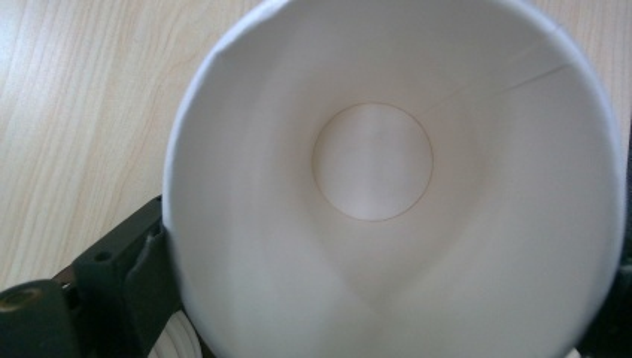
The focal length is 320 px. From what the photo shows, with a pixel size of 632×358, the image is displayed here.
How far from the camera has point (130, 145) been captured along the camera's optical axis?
0.186 m

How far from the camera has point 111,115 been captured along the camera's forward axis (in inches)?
7.40

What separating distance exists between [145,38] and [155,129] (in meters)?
0.057

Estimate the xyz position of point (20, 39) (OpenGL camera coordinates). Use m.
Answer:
(-0.180, 0.085, -0.195)

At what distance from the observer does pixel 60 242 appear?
0.181 metres

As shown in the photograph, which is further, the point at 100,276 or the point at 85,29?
the point at 85,29

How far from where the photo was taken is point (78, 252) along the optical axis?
0.180 meters

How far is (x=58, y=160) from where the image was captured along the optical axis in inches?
7.34

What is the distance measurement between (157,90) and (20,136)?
85mm

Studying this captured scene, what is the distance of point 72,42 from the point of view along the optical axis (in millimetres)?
194

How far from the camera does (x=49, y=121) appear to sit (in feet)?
0.621

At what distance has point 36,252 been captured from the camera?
0.594 ft

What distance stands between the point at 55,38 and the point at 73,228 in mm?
116

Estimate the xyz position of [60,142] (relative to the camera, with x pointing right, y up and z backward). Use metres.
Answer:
(-0.150, 0.022, -0.187)

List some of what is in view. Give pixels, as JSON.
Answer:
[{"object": "cup", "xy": [373, 160]}]

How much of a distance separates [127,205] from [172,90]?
71mm
